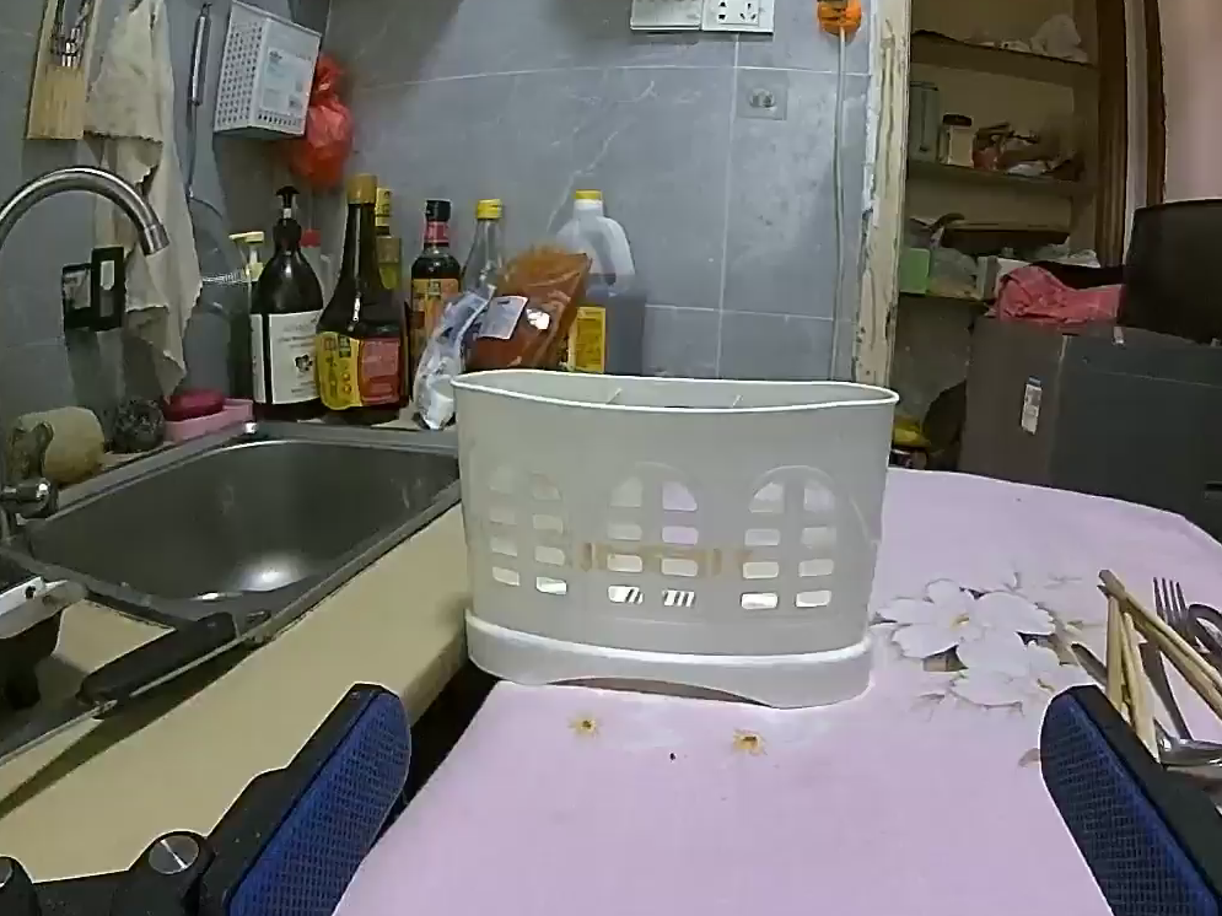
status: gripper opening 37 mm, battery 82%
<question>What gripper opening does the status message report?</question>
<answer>37 mm</answer>
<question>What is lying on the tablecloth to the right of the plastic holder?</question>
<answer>Wooden chopsticks and metal cutlery, including a fork, are lying there.</answer>
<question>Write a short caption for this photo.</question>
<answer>A utensil caddy stands on a pink floral tablecloth in a tiled kitchen.</answer>
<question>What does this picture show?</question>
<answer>It shows a kitchen with a metal sink, a row of bottles against a grey tiled wall, and a pale plastic holder on a pink-covered table between two gripper fingers.</answer>
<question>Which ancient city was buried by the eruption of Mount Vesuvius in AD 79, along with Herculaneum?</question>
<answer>Pompeii</answer>
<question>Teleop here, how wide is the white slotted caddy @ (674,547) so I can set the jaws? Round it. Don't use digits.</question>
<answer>Eighteen centimetres.</answer>
